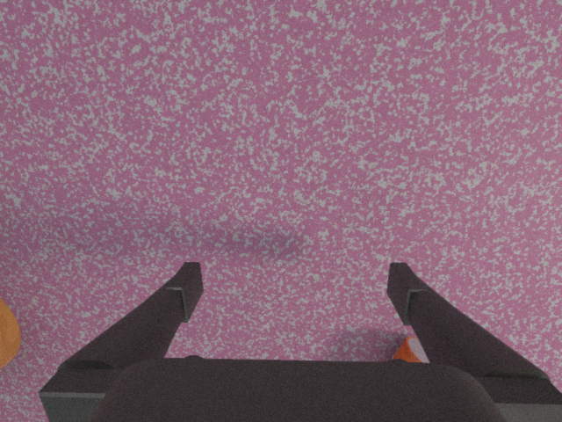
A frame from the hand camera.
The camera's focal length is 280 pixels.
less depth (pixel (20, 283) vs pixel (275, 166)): Pixel (275, 166)
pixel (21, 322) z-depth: 14.0 cm
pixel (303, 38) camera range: 9.8 cm
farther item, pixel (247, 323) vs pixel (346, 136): Pixel (247, 323)
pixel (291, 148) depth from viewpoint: 10.9 cm
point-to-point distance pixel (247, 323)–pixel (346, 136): 9.6 cm
